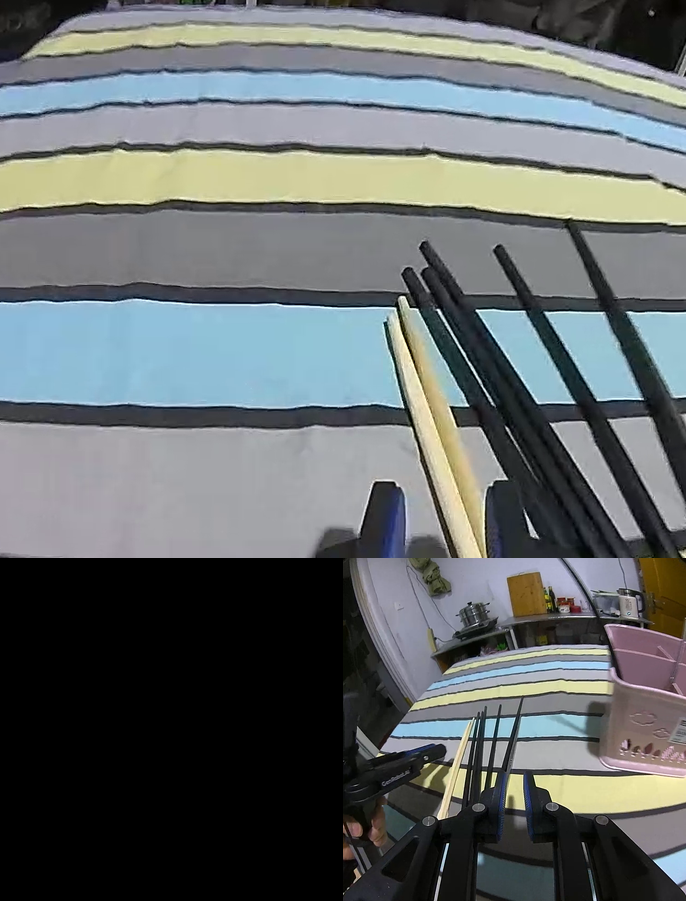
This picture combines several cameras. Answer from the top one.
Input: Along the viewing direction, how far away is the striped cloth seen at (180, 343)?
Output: 18.6 centimetres
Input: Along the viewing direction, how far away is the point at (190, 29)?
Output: 41.6 centimetres
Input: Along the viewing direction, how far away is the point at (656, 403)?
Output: 17.7 centimetres
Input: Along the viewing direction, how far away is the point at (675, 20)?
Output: 117.1 centimetres
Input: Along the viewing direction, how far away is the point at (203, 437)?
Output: 16.1 centimetres
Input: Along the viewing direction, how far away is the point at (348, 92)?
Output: 33.3 centimetres
